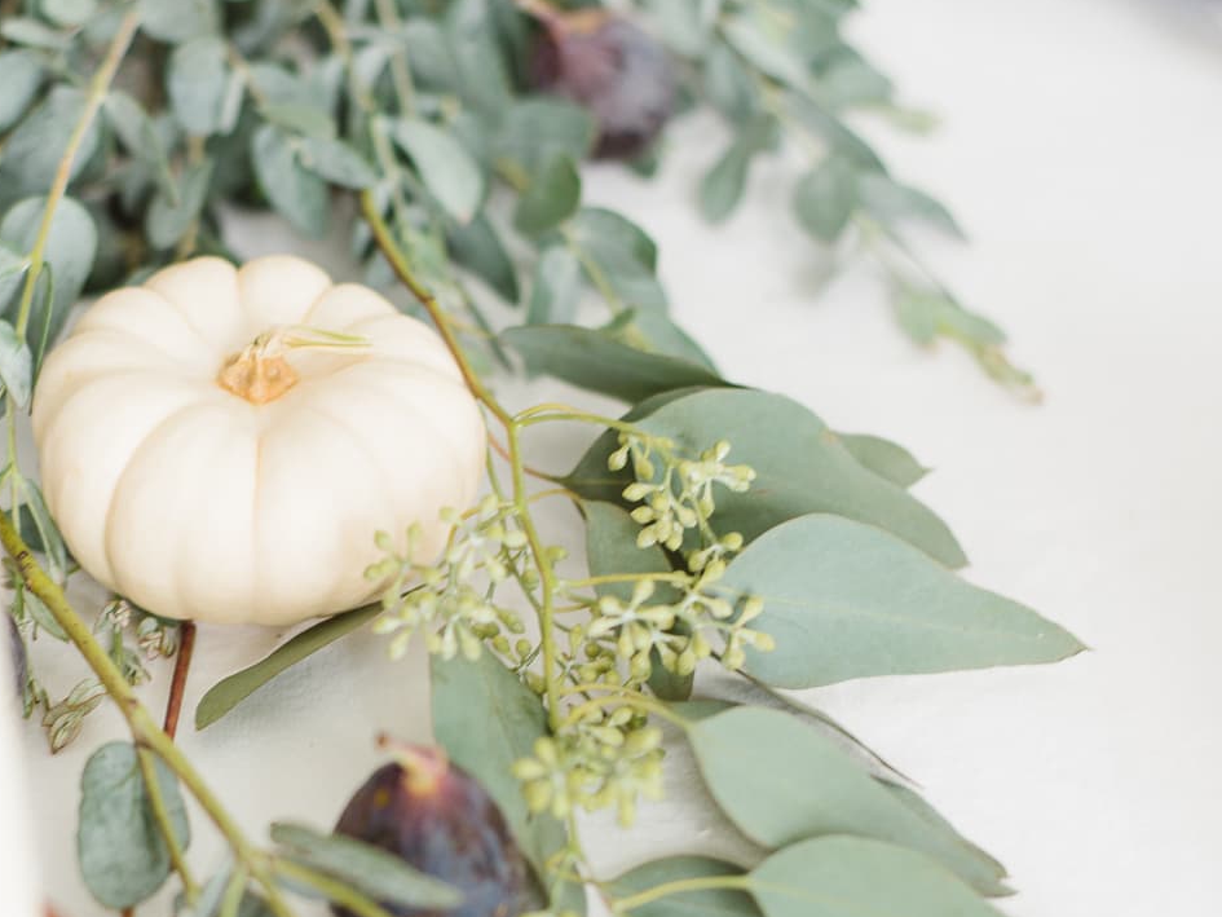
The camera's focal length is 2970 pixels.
Measured from the camera, the eucalyptus stem near 229,823 is 50.6 cm away.
The nearer to the camera, of the white mini pumpkin near 252,440 and the spot at pixel 971,175, is the white mini pumpkin near 252,440.
The camera sees the eucalyptus seed cluster near 583,639 at a depth of 56.3 cm.
The spot at pixel 898,639 appears at a camera distance of 56.1 cm.
Looking through the camera, the spot at pixel 252,510 is about 57.1 cm away.
